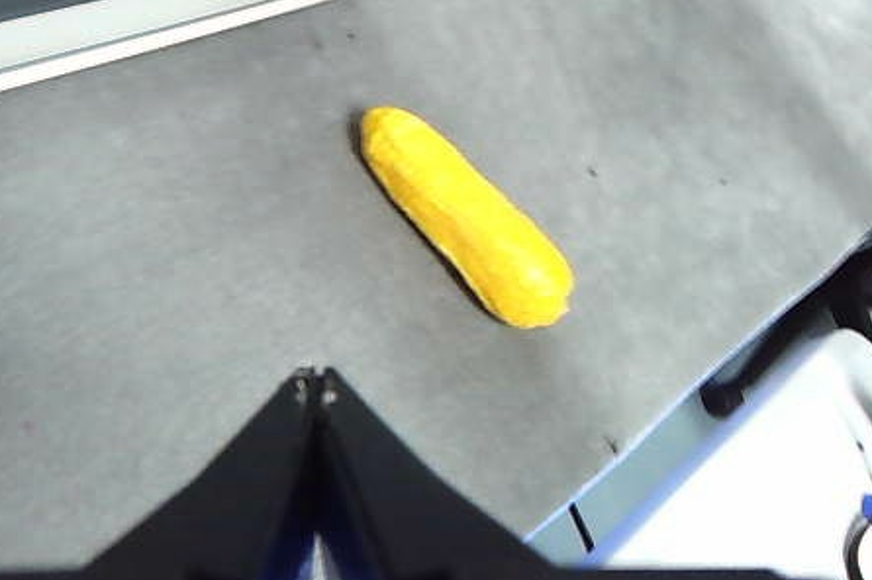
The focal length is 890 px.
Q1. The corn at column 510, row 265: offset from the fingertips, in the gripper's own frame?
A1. right 9.0cm, down 9.5cm, forward 27.6cm

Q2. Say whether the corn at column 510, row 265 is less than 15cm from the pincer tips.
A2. no

